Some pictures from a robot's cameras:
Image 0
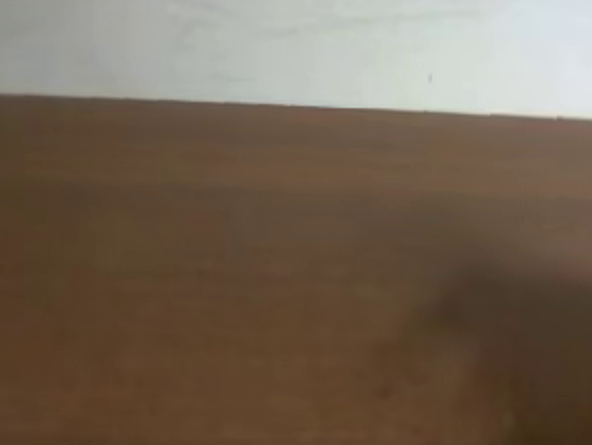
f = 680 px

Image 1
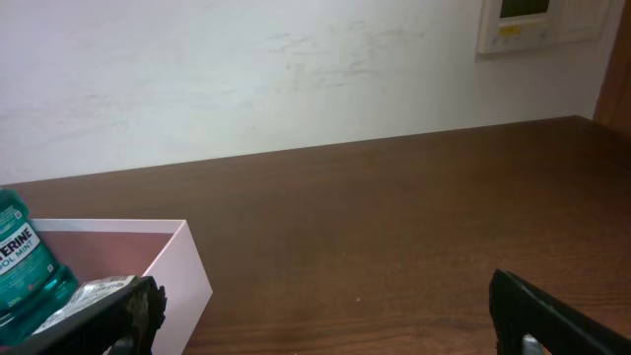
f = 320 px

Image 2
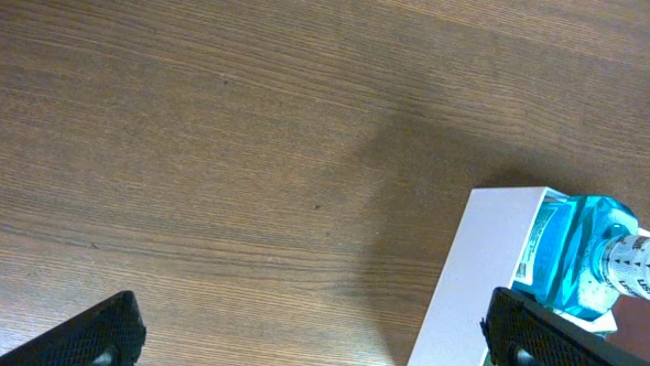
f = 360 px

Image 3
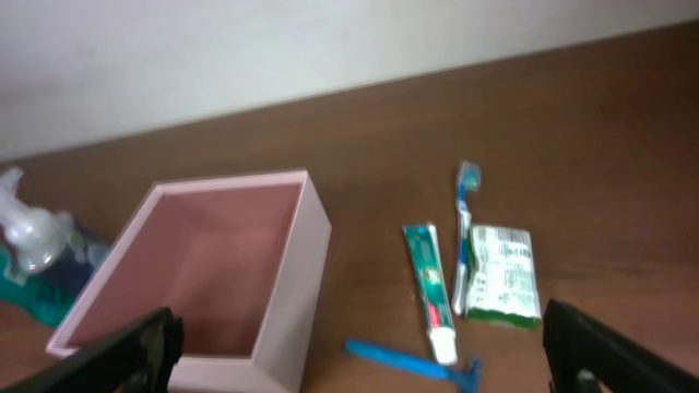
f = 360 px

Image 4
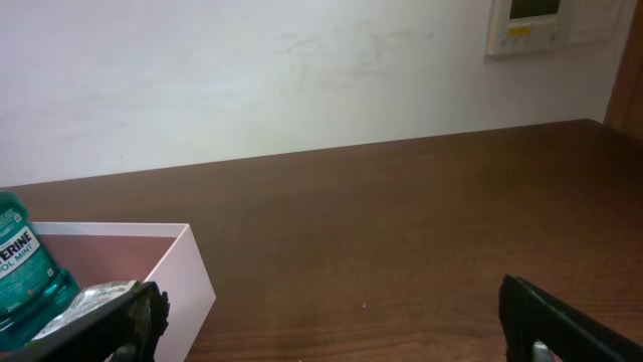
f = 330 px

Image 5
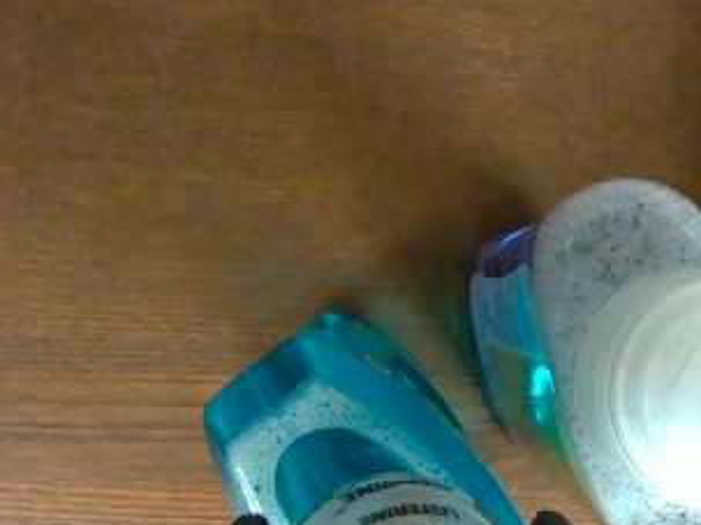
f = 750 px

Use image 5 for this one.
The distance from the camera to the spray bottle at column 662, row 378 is 11.8 cm.
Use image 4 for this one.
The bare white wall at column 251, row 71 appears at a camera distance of 55.9 cm.
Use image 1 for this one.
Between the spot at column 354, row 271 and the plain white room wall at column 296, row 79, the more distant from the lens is the plain white room wall at column 296, row 79.
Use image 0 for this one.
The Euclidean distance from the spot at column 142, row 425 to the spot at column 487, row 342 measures 19.0 cm.
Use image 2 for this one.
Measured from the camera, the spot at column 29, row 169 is 29.1 cm away.
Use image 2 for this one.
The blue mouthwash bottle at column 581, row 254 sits 21.6 cm from the camera.
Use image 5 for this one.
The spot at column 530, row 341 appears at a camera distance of 15.7 cm.
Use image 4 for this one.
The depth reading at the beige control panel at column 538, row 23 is 53.3 cm.
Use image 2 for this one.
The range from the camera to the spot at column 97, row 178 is 29.9 cm.
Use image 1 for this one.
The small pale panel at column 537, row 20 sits 53.3 cm from the camera.
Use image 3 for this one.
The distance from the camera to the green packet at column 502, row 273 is 30.0 cm.
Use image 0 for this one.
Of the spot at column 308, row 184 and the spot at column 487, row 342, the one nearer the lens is the spot at column 487, row 342.
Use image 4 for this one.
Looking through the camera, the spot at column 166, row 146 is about 61.2 cm away.
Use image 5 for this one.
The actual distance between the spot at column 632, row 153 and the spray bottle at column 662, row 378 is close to 15.2 cm.
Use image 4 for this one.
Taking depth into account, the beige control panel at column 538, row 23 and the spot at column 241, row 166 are 55.9 cm apart.
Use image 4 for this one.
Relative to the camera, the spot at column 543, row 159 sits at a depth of 51.0 cm.
